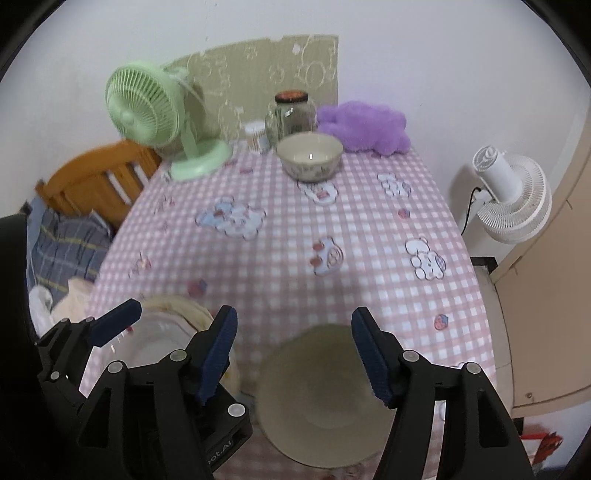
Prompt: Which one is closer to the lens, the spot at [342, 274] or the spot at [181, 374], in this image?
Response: spot at [181, 374]

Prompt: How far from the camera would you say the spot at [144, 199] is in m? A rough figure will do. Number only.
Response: 0.46

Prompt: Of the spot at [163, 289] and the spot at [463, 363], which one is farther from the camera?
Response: spot at [163, 289]

